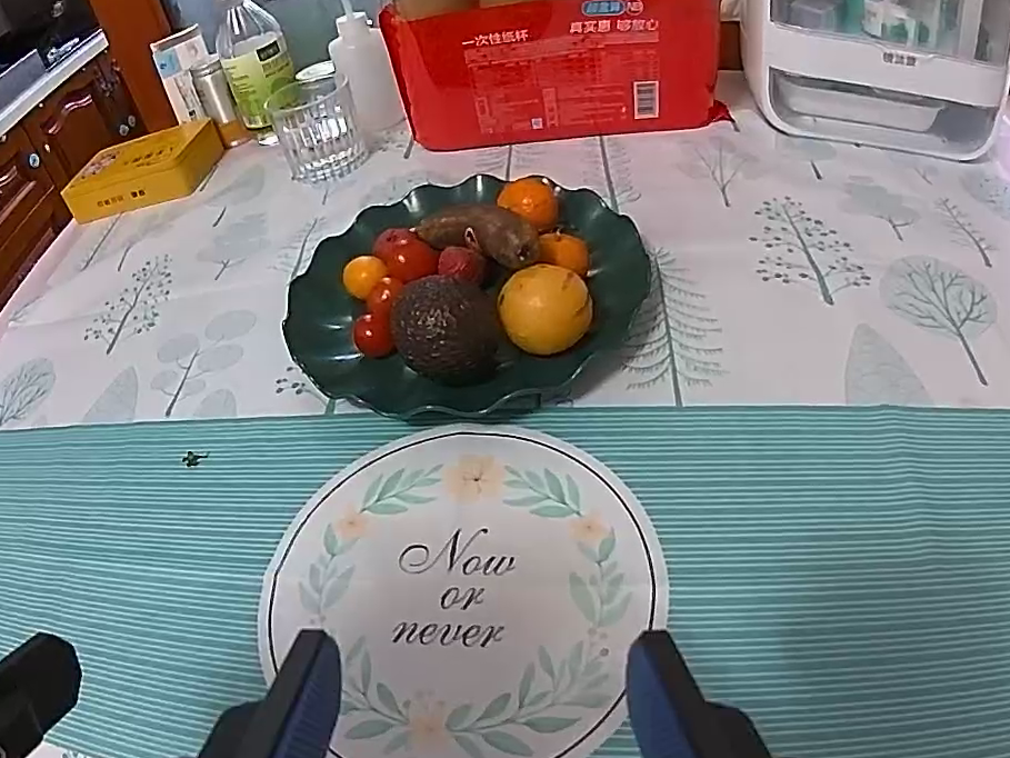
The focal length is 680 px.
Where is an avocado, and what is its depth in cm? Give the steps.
Pixel: (446, 322)
Edges: (392, 329), (500, 329)
Span in pixels = 500 - 392 = 108 px
Real span ≈ 6.0 cm
Depth = focal length × real span / span in pixels = 680 × 6.0 / 108 = 37.8 cm
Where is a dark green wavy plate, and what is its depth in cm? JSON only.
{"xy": [316, 327], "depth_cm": 43.7}
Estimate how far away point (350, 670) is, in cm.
31.1
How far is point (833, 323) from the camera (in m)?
0.389
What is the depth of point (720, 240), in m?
0.452
